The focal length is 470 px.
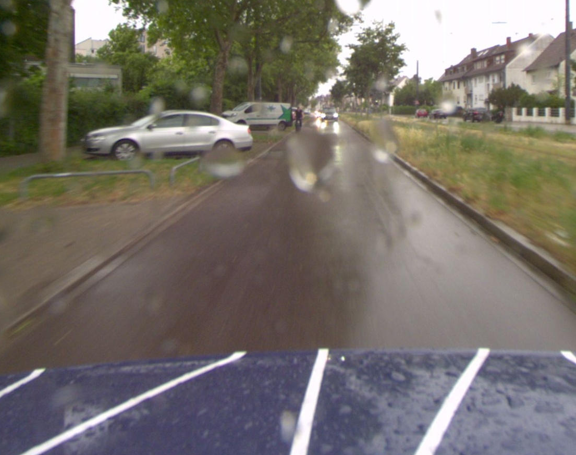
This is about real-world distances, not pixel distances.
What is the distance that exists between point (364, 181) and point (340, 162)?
154 inches

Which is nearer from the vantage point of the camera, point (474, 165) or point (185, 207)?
point (185, 207)

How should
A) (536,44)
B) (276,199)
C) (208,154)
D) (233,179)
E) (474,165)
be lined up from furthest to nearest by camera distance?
(536,44), (208,154), (233,179), (474,165), (276,199)

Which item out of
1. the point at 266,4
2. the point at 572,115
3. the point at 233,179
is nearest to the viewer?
the point at 233,179

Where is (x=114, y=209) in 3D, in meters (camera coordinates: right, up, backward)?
(-2.75, 0.34, -8.02)

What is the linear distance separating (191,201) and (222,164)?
3955 mm

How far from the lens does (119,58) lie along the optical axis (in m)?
36.4

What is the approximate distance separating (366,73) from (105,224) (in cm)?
2738

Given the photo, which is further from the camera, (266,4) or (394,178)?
(266,4)

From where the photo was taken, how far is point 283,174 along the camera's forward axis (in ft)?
39.8

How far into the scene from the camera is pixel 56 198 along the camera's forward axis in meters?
8.36

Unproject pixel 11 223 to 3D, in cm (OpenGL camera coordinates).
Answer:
(-391, 13, -730)

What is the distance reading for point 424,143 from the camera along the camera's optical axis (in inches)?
614

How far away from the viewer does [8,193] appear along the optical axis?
341 inches

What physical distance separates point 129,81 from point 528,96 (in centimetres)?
3799

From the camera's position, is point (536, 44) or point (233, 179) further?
point (536, 44)

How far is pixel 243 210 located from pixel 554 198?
15.5 feet

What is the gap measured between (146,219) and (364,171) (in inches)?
254

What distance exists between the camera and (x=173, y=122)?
47.3 ft

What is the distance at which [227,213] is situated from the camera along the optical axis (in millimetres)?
7935

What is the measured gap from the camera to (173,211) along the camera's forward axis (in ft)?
26.1

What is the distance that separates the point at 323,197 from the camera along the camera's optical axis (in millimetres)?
8909

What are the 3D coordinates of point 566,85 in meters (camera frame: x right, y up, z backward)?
(26.56, 13.11, -41.33)
